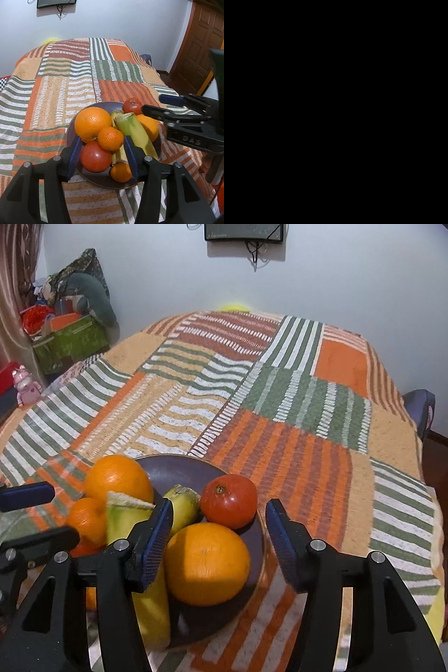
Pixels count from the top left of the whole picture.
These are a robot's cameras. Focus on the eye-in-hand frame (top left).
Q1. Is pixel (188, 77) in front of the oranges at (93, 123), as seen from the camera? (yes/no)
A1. No.

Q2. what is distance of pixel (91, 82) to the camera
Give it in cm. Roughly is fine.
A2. That's 31 cm.

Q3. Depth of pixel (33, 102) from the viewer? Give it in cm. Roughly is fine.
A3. 23 cm, roughly.

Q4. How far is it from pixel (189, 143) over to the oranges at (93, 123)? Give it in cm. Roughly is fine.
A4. Around 13 cm, point to point.

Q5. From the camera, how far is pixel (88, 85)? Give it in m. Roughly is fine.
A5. 0.30 m, roughly.

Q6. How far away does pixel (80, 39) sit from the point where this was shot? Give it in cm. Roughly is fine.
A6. The depth is 46 cm.

